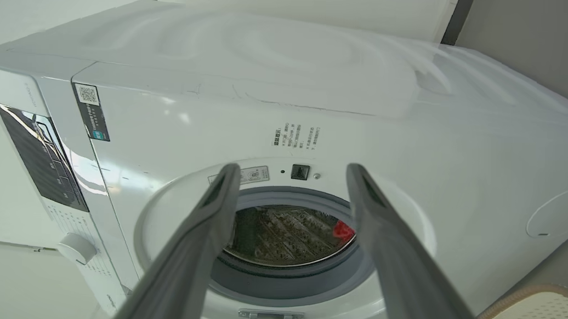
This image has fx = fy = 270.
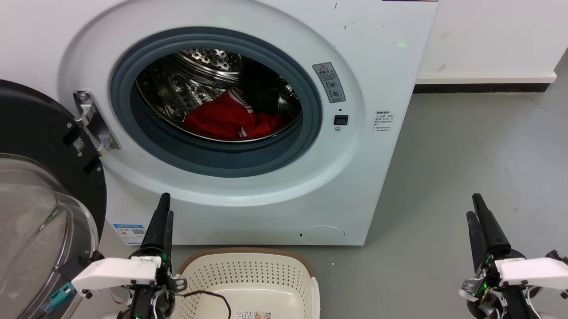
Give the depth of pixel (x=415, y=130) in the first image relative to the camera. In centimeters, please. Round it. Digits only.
29
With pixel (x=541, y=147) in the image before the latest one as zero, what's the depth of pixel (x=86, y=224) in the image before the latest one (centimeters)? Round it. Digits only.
10
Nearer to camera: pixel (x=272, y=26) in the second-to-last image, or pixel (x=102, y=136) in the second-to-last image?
pixel (x=102, y=136) in the second-to-last image
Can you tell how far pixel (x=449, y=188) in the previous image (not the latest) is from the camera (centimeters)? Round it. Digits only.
33
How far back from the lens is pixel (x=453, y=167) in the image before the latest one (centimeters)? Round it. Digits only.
32
